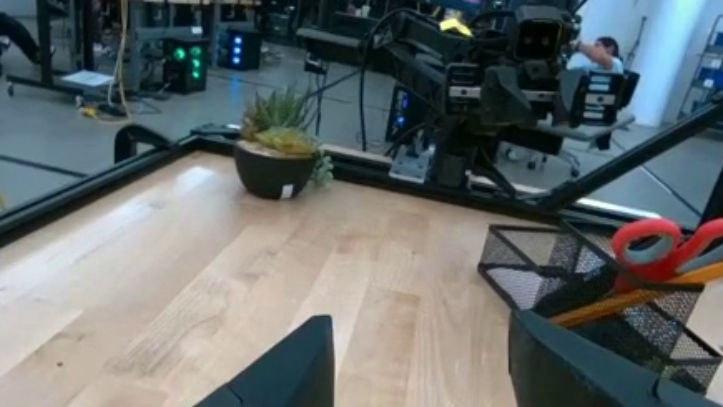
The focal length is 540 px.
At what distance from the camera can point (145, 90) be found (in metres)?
3.96

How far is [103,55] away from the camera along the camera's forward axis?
3.93 metres

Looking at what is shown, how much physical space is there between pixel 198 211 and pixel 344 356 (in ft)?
0.90

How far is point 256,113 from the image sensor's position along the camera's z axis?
2.210ft

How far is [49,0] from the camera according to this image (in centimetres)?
365.0

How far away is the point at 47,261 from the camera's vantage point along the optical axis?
435mm

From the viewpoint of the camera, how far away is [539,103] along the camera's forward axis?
0.56m

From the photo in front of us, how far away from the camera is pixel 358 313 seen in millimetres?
442

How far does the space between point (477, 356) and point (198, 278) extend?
23.7 centimetres

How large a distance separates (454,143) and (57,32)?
13.368 feet

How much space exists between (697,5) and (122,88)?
4.19 meters

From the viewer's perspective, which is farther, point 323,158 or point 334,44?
point 334,44

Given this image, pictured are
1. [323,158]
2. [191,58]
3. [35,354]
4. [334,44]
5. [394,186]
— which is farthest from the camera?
[191,58]

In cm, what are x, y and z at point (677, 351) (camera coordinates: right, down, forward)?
(24.1, 11.3, 39.9)

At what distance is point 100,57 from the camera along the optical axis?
12.904ft

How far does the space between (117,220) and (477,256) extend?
376 millimetres

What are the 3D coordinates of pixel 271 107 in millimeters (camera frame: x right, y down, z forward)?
(-111, -118, 673)

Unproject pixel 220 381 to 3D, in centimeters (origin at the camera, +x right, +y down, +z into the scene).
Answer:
(-9.0, 11.4, 33.7)

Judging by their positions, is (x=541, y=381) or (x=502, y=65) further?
(x=502, y=65)

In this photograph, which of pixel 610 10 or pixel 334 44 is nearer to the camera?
pixel 334 44

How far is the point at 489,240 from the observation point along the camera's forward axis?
54.5 cm

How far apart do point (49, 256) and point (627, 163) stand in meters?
0.66

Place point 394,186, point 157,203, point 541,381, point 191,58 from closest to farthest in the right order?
point 541,381, point 157,203, point 394,186, point 191,58
